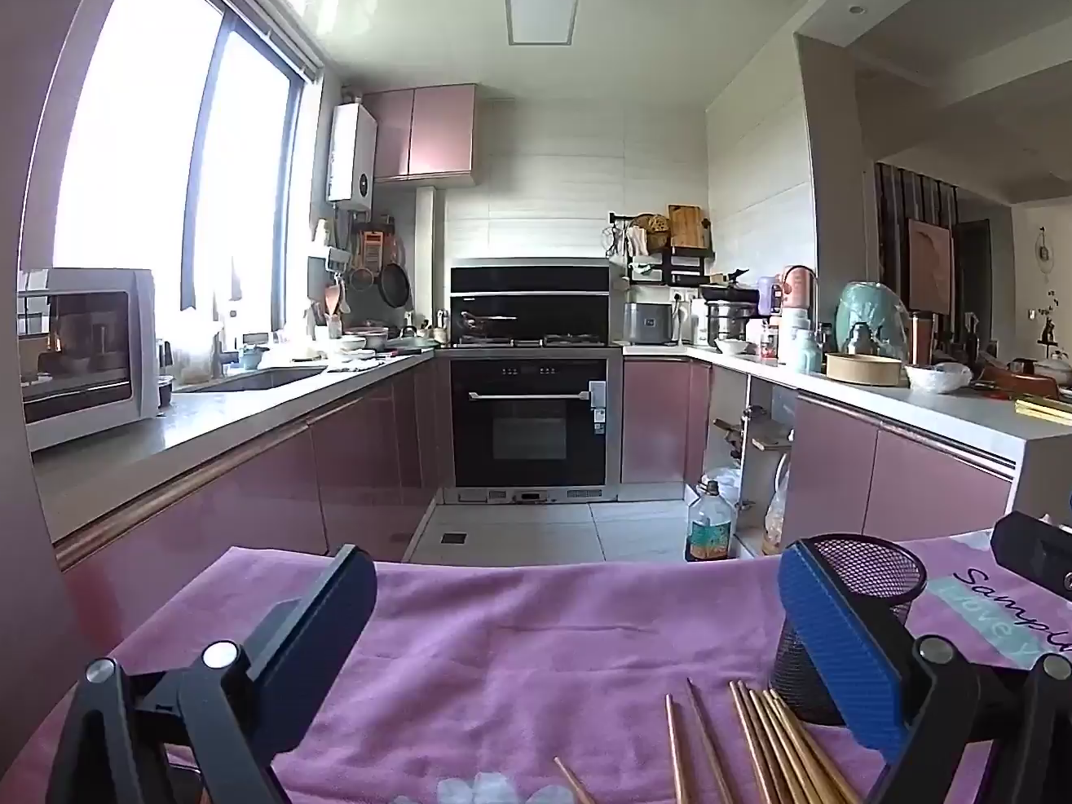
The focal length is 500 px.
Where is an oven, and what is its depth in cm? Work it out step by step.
Position in the image: (534, 420)
Edges: (452, 425), (620, 426)
Size in the image = sqrt((620 - 452)^2 + (426 - 425)^2) = 168 px
Actual size: about 84.4 cm
Distance from the camera = focal length * actual size / size in the image = 500 * 84.4 / 168 = 251.2 cm
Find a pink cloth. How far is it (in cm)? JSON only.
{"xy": [475, 674], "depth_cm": 29.3}
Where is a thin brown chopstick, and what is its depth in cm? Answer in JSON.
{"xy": [675, 740], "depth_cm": 23.4}
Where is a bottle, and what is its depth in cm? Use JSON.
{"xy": [711, 516], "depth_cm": 185.9}
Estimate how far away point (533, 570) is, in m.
0.412
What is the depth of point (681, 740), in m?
0.236
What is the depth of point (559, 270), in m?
2.824
